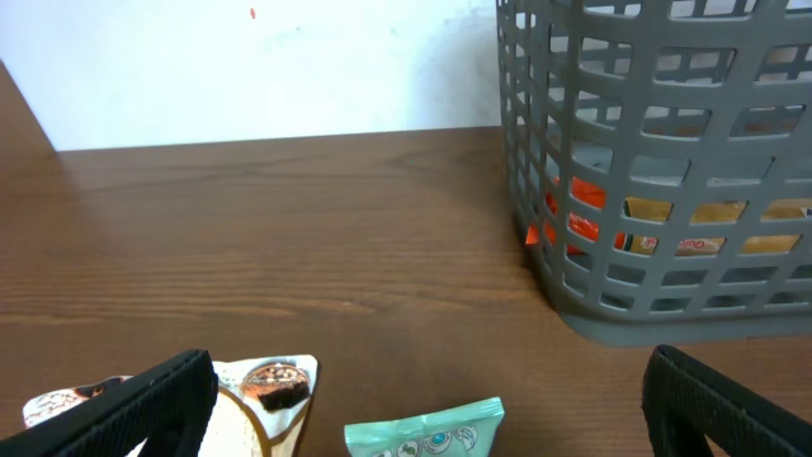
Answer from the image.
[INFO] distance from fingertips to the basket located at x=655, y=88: 14.7 cm
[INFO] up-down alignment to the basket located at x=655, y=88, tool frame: 5.1 cm up
